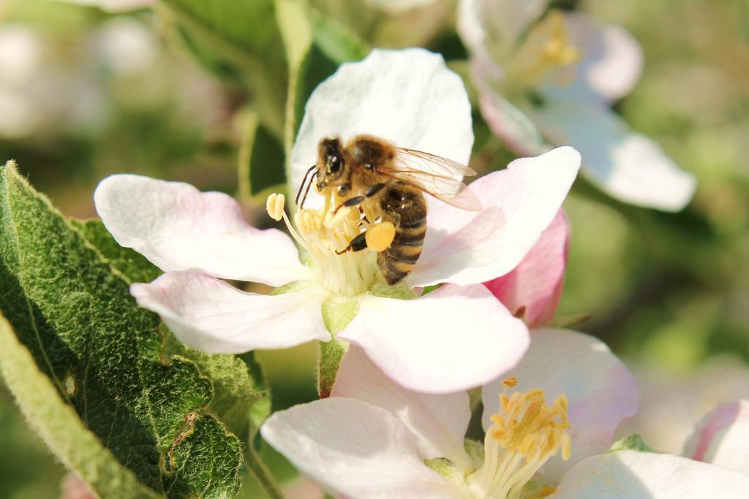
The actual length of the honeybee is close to 0.013 m.
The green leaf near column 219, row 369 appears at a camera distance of 0.101 m.
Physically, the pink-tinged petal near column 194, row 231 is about 0.017 m in length.
